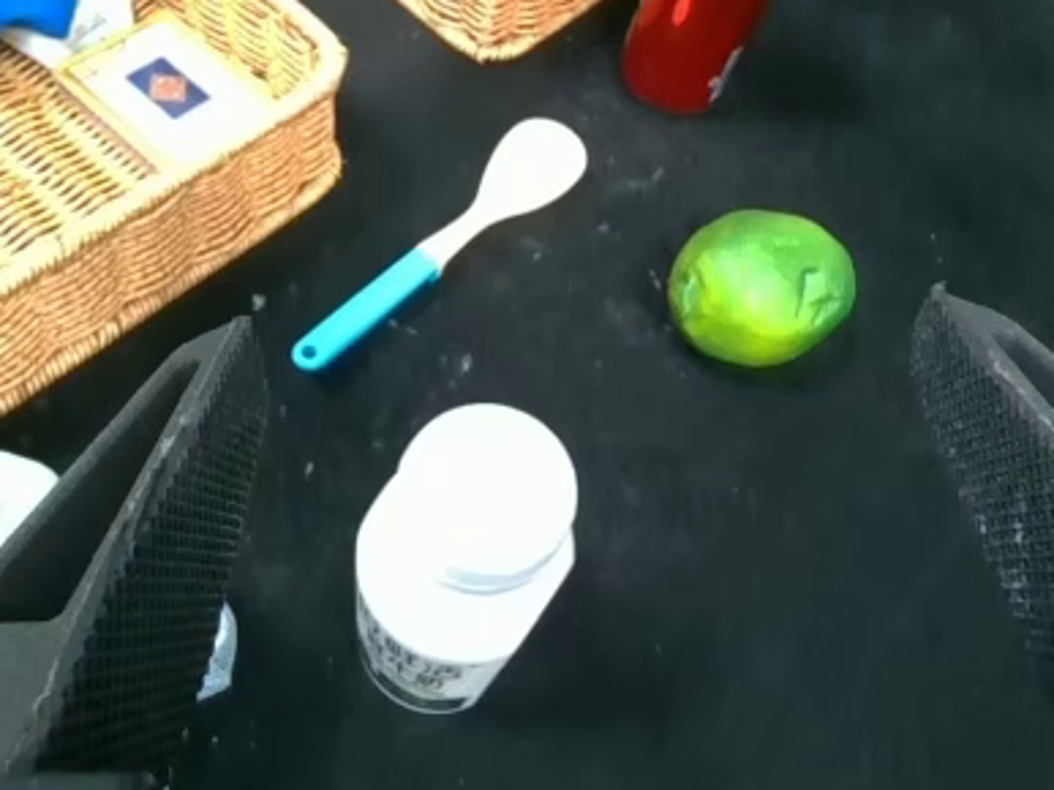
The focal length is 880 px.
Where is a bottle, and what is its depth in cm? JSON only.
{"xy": [461, 554], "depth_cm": 18.9}
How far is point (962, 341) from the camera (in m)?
0.109
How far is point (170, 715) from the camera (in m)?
0.088
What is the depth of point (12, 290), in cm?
29.0
